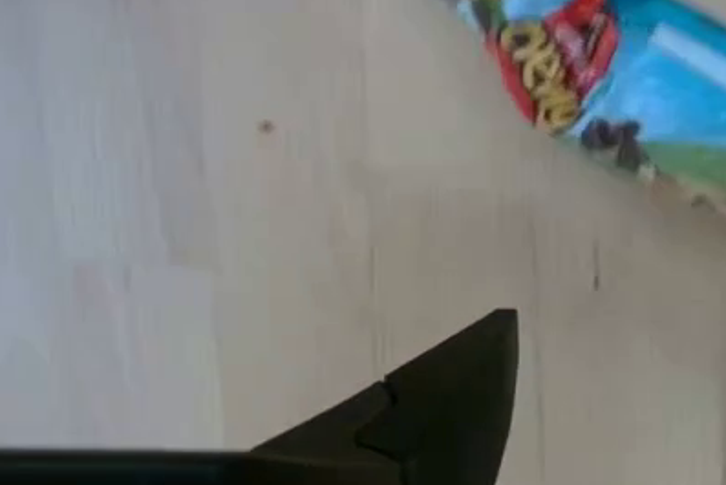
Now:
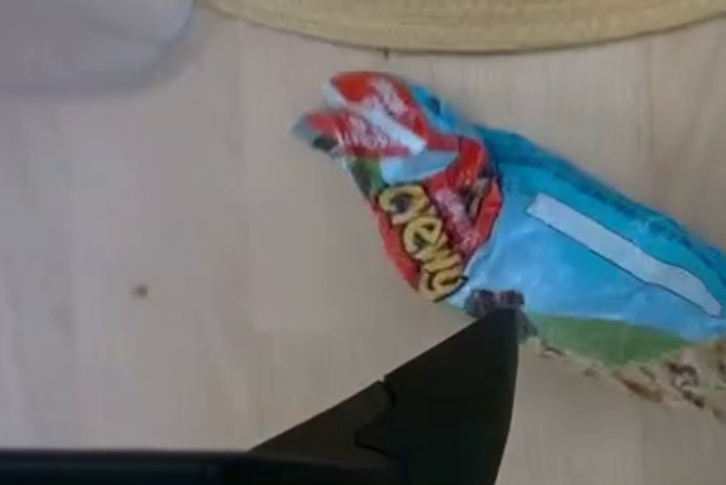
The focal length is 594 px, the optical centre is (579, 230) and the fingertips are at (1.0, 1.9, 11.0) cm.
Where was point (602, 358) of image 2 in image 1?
[715, 182]
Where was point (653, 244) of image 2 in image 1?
out of view
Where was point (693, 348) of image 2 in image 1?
out of view
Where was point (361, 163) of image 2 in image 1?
[483, 1]
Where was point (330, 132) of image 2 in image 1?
out of view
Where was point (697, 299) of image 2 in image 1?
out of view
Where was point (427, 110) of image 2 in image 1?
out of view
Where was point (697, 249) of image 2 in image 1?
out of view
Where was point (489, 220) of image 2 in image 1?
[606, 56]
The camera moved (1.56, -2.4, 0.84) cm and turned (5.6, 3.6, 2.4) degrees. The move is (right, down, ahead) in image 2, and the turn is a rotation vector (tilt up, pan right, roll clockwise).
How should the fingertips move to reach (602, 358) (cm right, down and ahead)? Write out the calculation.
Same point in image 1: (715, 182)
Lens distortion: small
Without the rotation = (715, 182) rotated by (-5.6, -3.6, -2.4) degrees = (675, 236)
Parallax in y = 236 - 358 = -122 px
Pixels from centre = 236 - 230 = 6 px
Depth = (focal length * move down - pixels from centre * move ahead) / parallax = (594 * (-2.4) - 6 * 0.84) / (-122) = (-1425.6 - 5.04) / (-122) = -1430.64 / (-122) = 11.7 cm
Right of the camera = (x - centre x) * depth / focal length = (602 - 579) * 11.7 / 594 = 0.5 cm
Down from the camera = (y - centre y) * depth / focal length = (358 - 230) * 11.7 / 594 = 2.5 cm
From the fingertips = (right, down, depth) - fingertips = (0.5, 2.5, 11.7) - (1.0, 1.9, 11.0) = (-0.5, 0.6, 0.7) cm
Between the fingers? maybe
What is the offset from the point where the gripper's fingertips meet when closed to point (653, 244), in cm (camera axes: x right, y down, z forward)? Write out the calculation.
Same point in image 1: out of view, so can't triangulate
Estimated depth: about 12.0 cm
Right of the camera = (x - centre x) * depth / focal length = (653 - 579) * 12.0 / 594 = 1.5 cm
Down from the camera = (y - centre y) * depth / focal length = (244 - 230) * 12.0 / 594 = 0.3 cm
From the fingertips = (right, down, depth) - fingertips = (1.5, 0.3, 12.0) - (1.0, 1.9, 11.0) = (0.5, -1.6, 1.0) cm
Between the fingers? no
